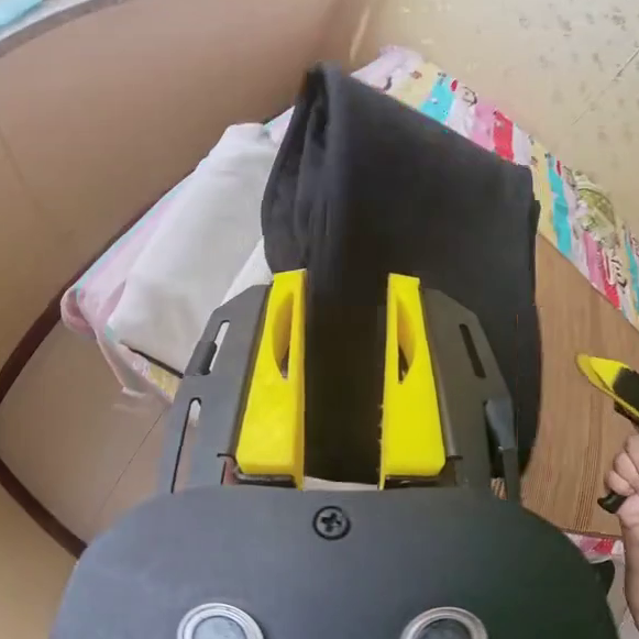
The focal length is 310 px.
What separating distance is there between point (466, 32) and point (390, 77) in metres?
0.601

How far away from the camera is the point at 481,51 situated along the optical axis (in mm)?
984

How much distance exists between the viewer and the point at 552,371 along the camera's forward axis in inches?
24.85

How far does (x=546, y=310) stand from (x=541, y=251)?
0.720 ft

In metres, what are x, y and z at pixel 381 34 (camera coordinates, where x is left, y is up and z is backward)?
(-0.290, 1.457, -1.139)

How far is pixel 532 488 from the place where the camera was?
19.70 inches

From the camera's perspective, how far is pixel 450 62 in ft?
3.604

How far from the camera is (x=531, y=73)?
93.7cm

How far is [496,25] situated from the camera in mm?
850

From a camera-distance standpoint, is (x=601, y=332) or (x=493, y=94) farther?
(x=493, y=94)

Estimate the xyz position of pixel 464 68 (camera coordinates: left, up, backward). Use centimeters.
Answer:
(-70.4, 122.6, -109.1)

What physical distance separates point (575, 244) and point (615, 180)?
0.760 m

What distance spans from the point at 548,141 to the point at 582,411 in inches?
53.77

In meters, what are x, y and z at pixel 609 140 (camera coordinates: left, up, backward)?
(-1.458, 0.860, -0.934)

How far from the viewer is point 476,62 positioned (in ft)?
3.402

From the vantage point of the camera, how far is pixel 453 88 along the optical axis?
1071 mm

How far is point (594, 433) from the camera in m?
0.600

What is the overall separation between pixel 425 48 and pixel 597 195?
115.5 cm

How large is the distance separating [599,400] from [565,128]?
133.2 centimetres
